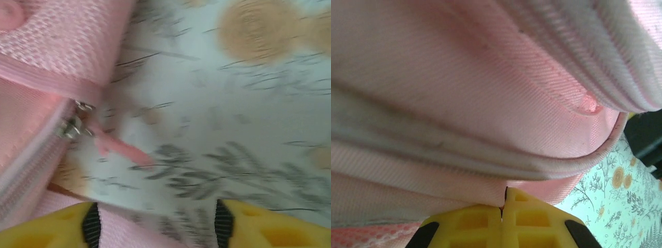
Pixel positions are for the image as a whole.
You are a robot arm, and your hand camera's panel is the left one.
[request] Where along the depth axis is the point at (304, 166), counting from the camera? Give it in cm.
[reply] 13.1 cm.
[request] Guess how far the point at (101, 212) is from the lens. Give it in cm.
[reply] 14.3 cm.
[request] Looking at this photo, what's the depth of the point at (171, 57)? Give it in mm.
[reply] 154 mm.
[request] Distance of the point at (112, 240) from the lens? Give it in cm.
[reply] 14.0 cm.
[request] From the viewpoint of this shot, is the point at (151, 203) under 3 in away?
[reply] Nope.
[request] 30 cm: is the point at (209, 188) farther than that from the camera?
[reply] Nope.
